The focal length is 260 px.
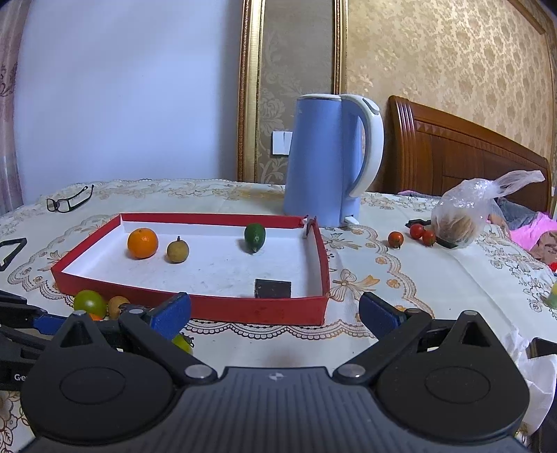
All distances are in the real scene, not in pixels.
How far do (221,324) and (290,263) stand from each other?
0.437ft

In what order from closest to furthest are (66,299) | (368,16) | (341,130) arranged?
(66,299)
(341,130)
(368,16)

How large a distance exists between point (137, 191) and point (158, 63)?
64.5 cm

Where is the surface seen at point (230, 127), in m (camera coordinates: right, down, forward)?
(-0.182, -0.427, 0.990)

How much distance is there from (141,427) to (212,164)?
1.08m

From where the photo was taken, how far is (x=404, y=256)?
1.187 feet

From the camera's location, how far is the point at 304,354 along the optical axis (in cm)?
20.1

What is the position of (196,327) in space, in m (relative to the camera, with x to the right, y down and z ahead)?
(-0.074, 0.089, 0.225)

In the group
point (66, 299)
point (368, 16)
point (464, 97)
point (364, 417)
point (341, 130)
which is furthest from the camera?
point (464, 97)

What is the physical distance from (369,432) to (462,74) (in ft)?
5.31

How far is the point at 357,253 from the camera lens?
36.6cm

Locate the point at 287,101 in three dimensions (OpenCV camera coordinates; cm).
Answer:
(4.6, -49.5, 90.0)

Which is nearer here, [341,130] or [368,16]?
[341,130]

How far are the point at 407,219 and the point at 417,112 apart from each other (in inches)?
29.67

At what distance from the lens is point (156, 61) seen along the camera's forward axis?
834 millimetres

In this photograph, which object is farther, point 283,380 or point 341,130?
point 341,130

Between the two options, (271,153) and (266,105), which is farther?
(271,153)

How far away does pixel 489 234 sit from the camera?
0.46 metres

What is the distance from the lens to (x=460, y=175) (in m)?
1.04

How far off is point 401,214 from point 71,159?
1.35 m

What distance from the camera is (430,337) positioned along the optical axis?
7.7cm

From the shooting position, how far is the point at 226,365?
0.19 meters

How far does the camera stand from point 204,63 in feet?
2.86
